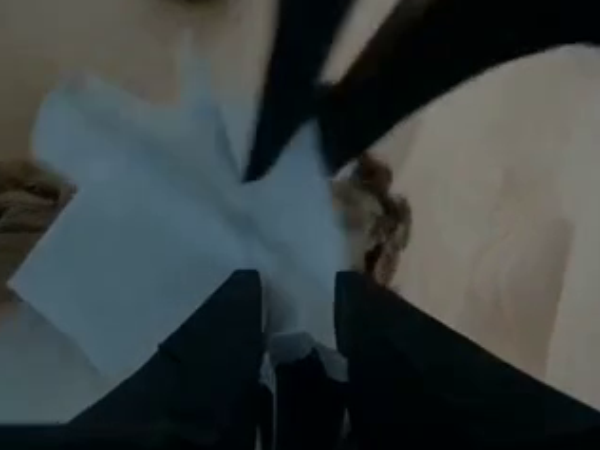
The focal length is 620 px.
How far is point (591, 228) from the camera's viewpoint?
26.9cm

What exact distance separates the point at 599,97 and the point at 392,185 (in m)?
0.151

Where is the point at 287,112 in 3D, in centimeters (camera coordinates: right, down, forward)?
(-0.3, -2.2, 12.0)

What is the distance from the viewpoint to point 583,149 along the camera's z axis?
0.284m

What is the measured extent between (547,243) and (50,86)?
194 mm

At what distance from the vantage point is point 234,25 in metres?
0.198

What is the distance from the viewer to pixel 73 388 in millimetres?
139

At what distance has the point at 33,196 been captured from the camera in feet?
0.471

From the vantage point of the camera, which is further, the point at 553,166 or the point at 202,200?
the point at 553,166

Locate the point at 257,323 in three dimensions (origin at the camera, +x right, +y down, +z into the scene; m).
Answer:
(-0.006, 0.014, 0.087)

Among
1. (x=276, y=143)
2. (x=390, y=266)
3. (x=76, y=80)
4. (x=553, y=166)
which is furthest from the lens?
(x=553, y=166)

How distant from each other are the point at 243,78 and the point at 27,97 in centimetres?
6.8

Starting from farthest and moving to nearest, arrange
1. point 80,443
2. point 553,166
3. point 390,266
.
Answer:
point 553,166 → point 390,266 → point 80,443

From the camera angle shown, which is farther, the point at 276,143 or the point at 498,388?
the point at 276,143

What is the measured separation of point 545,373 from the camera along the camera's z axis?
0.231 metres

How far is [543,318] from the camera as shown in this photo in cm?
23.8

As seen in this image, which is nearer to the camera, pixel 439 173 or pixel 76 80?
pixel 76 80

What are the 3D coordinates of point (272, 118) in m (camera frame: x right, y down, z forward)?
(-0.006, -0.021, 0.122)

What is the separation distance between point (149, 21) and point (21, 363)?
105 millimetres

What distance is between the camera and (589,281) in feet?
0.850

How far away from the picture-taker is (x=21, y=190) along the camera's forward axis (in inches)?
5.64

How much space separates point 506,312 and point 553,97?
0.364 ft

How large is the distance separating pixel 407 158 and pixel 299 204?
10.9 cm
